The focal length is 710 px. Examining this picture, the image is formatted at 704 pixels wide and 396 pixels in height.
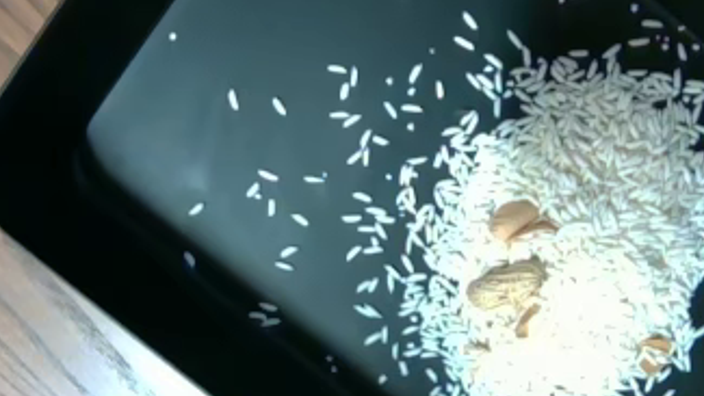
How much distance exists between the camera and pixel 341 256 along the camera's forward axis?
242 millimetres

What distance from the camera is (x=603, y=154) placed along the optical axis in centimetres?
22.1

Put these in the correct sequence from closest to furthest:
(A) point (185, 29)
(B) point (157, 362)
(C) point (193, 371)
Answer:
(C) point (193, 371) → (A) point (185, 29) → (B) point (157, 362)

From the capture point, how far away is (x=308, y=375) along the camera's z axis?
24.8 centimetres

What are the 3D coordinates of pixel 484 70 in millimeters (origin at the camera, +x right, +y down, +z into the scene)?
(43, -41, 225)

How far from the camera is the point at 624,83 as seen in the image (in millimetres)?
219

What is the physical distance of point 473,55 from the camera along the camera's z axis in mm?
225

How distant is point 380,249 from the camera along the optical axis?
0.239 metres

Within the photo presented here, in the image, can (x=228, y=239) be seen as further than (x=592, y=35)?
Yes

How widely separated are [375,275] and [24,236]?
0.359 feet

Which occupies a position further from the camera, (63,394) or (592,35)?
(63,394)

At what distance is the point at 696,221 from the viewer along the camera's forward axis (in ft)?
0.725

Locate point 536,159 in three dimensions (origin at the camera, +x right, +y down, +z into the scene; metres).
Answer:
(0.060, -0.013, 0.225)

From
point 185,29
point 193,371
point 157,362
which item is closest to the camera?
point 193,371

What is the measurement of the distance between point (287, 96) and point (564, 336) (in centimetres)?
12.2

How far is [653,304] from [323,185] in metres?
0.116

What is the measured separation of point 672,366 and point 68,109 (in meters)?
0.218

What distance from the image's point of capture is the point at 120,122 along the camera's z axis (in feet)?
0.809

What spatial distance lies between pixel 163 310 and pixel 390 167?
0.287 feet

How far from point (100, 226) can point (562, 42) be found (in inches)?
6.55

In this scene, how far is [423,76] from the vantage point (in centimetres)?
22.9

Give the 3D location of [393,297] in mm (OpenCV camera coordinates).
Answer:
(15, 34, 241)

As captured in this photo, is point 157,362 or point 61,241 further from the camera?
point 157,362
